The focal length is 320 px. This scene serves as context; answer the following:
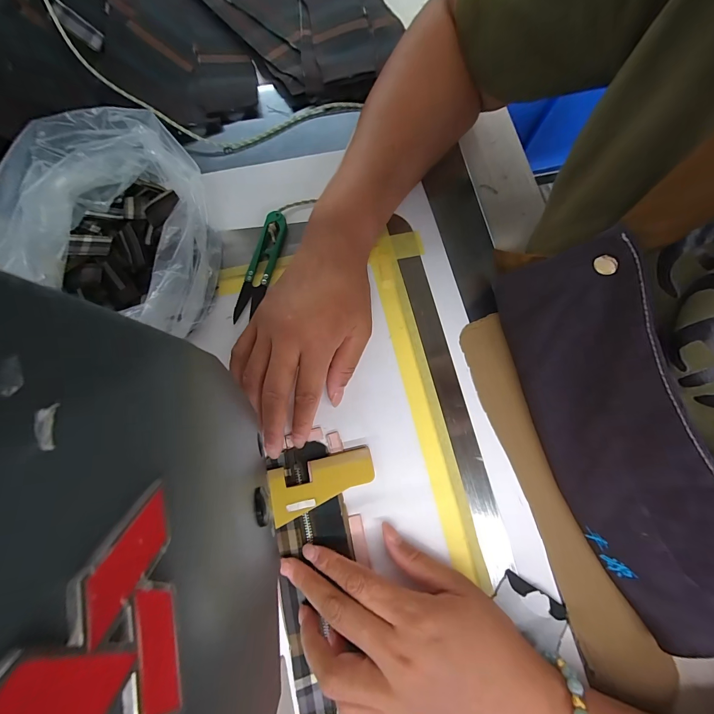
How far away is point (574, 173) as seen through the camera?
208 millimetres

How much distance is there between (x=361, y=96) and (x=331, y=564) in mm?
414

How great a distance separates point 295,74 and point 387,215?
203 mm

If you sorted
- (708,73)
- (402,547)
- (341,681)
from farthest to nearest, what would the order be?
(402,547) → (341,681) → (708,73)

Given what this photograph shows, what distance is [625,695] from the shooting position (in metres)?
0.215

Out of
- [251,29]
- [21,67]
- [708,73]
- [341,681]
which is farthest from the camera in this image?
[251,29]

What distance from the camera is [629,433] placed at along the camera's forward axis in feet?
0.593

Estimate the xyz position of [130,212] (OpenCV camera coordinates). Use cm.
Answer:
(-18.4, -11.7, 25.9)

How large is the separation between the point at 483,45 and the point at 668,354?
248 millimetres

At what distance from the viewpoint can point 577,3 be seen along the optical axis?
0.182 metres

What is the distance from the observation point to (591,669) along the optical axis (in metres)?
0.221

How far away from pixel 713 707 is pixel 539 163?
0.686 meters

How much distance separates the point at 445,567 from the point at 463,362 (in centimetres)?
15.3

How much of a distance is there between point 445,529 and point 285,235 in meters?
0.279

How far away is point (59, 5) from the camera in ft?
0.898

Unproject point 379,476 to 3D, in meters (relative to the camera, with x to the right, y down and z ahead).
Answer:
(0.017, 0.092, 0.246)

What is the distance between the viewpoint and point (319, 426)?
0.258 m

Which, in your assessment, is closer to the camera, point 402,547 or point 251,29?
point 402,547

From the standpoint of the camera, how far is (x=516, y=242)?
303 millimetres

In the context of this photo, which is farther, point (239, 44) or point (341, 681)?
point (239, 44)

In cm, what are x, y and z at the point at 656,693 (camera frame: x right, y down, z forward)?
(20.3, 22.8, 21.7)

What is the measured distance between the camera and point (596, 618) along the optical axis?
8.94 inches

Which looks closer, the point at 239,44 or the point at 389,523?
the point at 389,523
